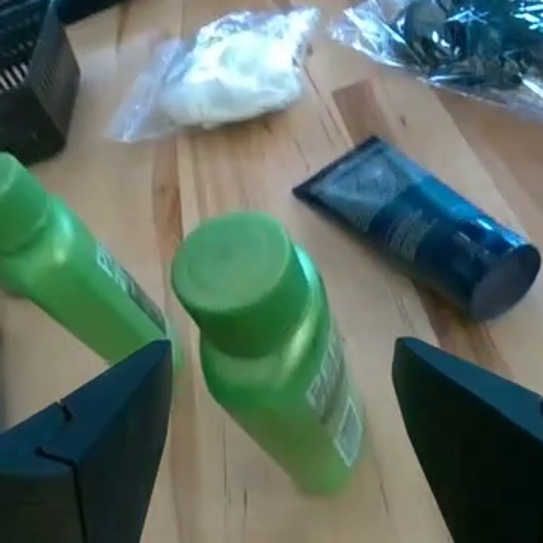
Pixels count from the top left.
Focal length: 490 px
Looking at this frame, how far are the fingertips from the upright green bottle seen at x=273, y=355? 2.2 cm.
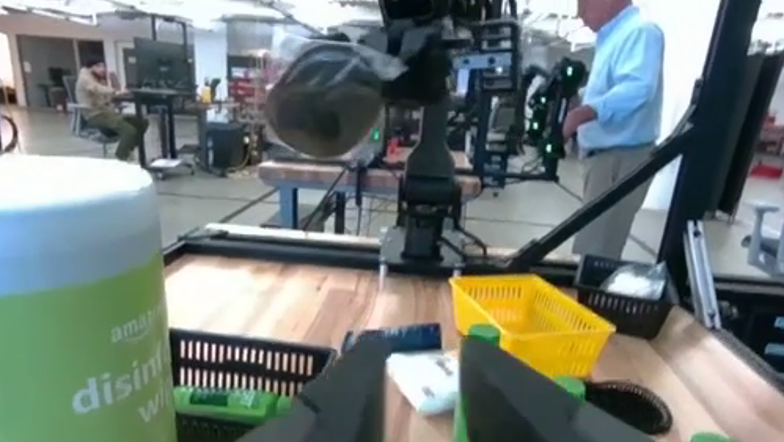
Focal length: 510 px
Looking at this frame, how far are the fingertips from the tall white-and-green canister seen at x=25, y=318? 15.9 cm.
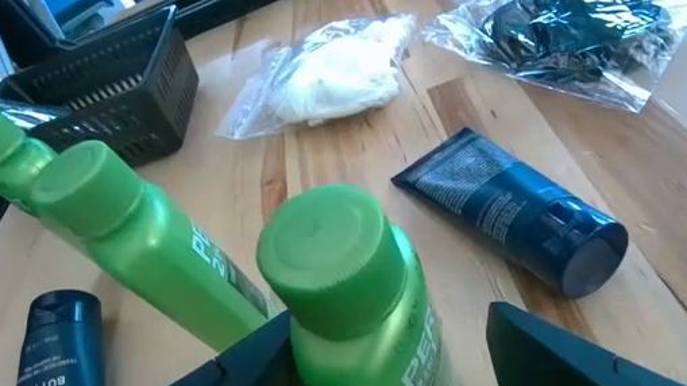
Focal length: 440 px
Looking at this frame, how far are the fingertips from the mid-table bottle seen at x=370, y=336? 3.7 cm.
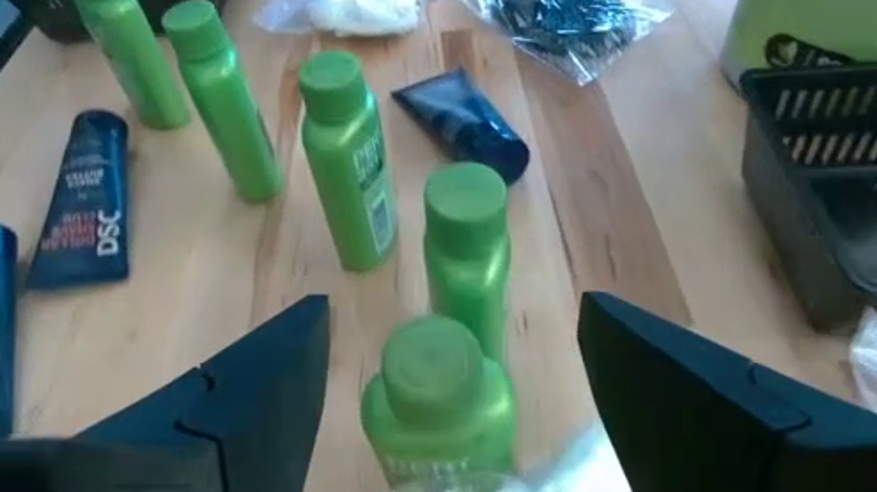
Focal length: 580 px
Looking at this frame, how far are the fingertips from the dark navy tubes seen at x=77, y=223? 24.1 cm.
